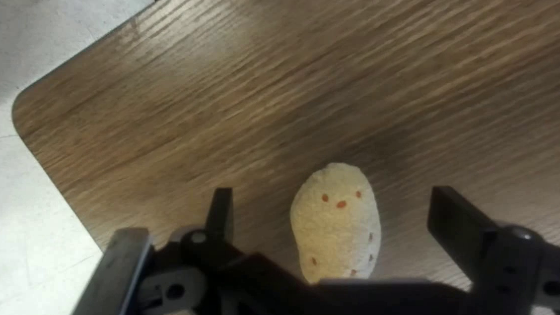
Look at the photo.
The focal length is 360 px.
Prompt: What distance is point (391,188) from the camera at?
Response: 7.4 inches

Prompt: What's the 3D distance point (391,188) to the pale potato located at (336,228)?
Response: 1.8 inches

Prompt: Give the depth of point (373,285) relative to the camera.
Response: 3.6 inches

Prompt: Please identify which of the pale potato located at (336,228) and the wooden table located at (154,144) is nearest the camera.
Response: the pale potato

